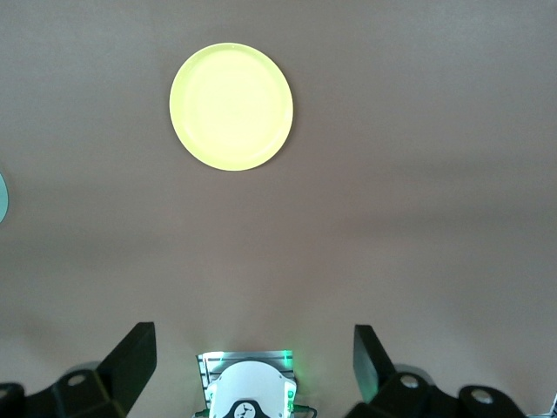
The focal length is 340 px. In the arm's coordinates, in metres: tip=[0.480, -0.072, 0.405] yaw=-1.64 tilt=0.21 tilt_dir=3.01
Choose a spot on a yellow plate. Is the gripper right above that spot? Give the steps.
Yellow plate: pixel (231, 96)
Going straight down, the gripper lands at: (274, 165)
Offset right in the picture ≈ -0.064 m
Offset up in the picture ≈ 0.108 m
Picture right, in the arm's axes = (cos(yaw), sin(yaw)) = (cos(-1.64), sin(-1.64)) = (-0.069, -0.998)
Picture up, in the arm's axes = (-sin(yaw), cos(yaw)) = (0.998, -0.069)
Move = offset right * picture right + offset up * picture up = -0.064 * (-0.069, -0.998) + 0.108 * (0.998, -0.069) = (0.112, 0.056) m
New position = tip + move = (0.480, -0.072) + (0.112, 0.056) = (0.592, -0.016) m
Distance to move = sqrt(0.112^2 + 0.056^2) = 0.125 m
Lined up (within 0.02 m)? 0.125 >= 0.02, so no
